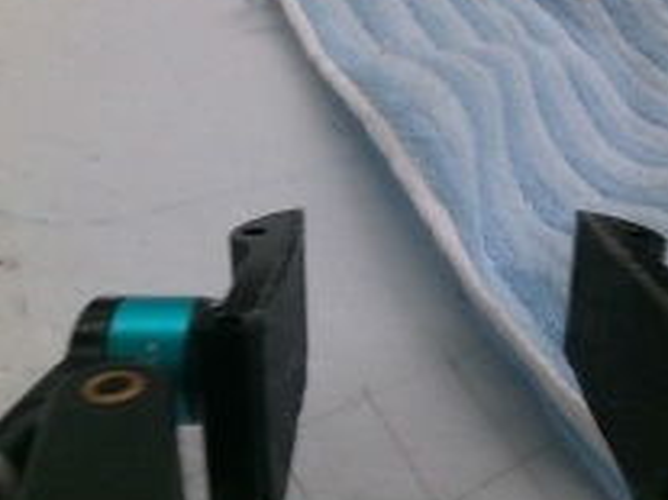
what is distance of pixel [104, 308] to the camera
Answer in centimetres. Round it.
Close to 8 cm.

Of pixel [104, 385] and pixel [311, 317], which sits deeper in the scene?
Pixel [311, 317], it's more distant.

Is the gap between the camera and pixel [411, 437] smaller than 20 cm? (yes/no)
yes

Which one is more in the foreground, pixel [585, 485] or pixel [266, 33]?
I'd say pixel [585, 485].

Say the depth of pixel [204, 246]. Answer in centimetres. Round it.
Roughly 15 cm from the viewpoint.

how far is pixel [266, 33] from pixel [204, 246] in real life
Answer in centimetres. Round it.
Estimated: 8 cm.

